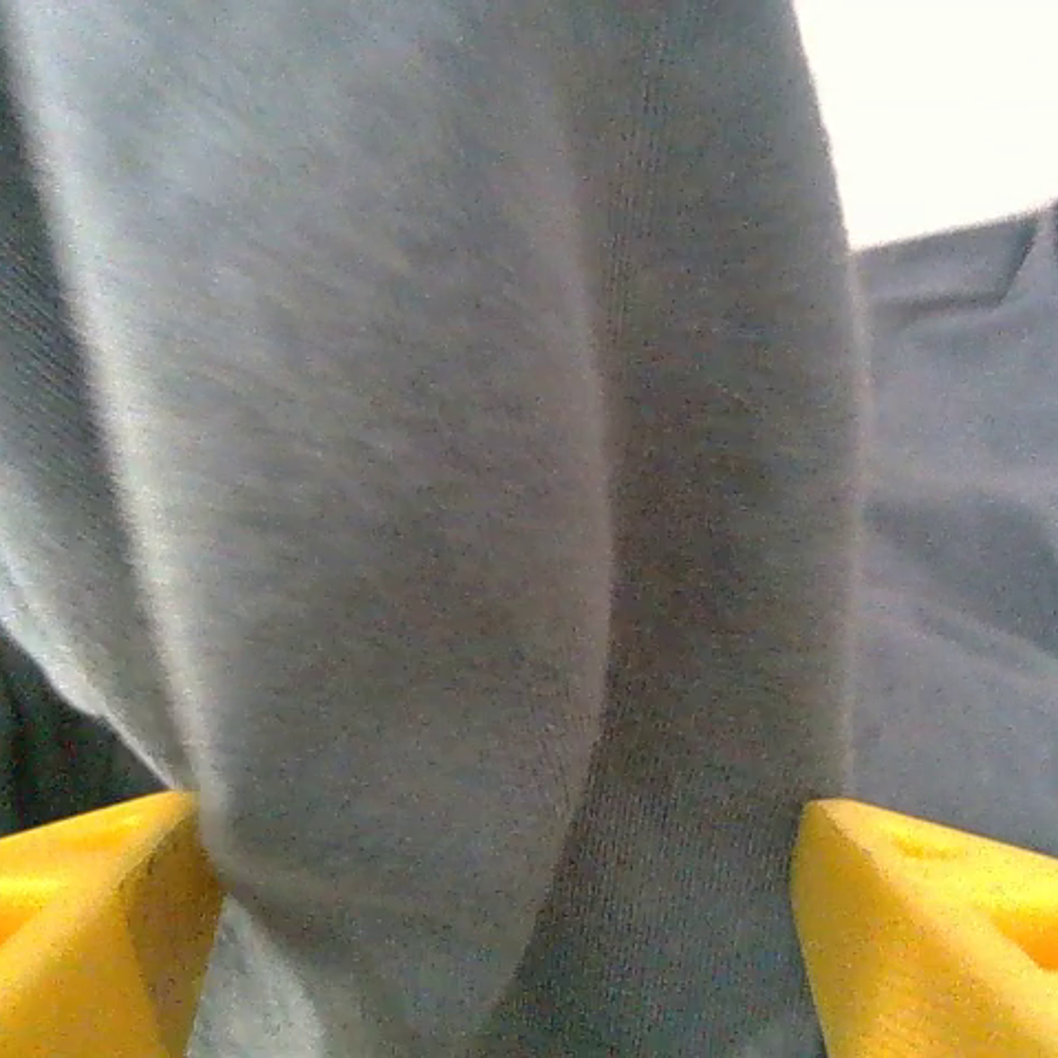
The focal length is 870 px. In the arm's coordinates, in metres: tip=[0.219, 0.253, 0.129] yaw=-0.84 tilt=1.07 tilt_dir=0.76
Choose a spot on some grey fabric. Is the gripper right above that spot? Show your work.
Grey fabric: pixel (355, 380)
Spot straight below the gripper: (508, 838)
Error right in the image ≈ -0.009 m
Error up in the image ≈ 0.019 m
Image right, in the arm's axes = (cos(yaw), sin(yaw)) = (cos(-0.84), sin(-0.84)) = (0.667, -0.745)
Image up, in the arm's axes = (-sin(yaw), cos(yaw)) = (0.745, 0.667)
Move = error right × image right + error up × image up = -0.009 × (0.667, -0.745) + 0.019 × (0.745, 0.667) = (0.008, 0.019) m
Target = tip + move = (0.219, 0.253) + (0.008, 0.019) = (0.227, 0.272) m
Length of the move = √(0.008² + 0.019²) = 0.021 m
Lined up (within 0.02 m)? 0.021 ≥ 0.02, so no
